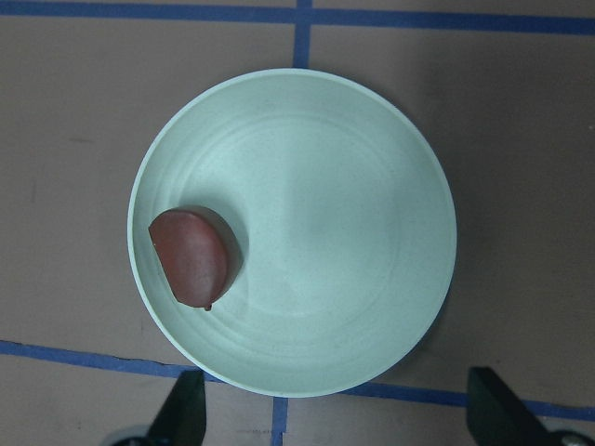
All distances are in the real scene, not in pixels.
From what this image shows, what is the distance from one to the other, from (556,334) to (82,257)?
320mm

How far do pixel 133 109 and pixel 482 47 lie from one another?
0.738 ft

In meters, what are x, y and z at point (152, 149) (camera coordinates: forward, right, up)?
(0.259, -0.089, 0.044)

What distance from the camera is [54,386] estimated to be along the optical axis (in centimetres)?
31.2

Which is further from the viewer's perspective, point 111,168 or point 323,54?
point 111,168

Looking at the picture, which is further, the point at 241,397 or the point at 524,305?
the point at 241,397

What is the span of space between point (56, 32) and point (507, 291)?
13.39 inches

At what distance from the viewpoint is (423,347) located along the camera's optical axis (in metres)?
0.283

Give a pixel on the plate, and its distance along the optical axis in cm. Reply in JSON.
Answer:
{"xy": [372, 233], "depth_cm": 27.5}

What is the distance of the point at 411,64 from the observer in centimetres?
26.5

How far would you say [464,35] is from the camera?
260mm

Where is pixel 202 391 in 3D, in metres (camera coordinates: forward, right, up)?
(0.142, -0.033, -0.056)

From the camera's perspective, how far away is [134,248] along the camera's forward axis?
26.8cm

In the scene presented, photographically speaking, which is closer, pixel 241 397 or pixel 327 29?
pixel 327 29

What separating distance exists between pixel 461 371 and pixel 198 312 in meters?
0.178

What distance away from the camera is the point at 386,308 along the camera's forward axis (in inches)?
10.83

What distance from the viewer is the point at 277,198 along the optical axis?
278mm

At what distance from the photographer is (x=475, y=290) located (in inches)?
10.85
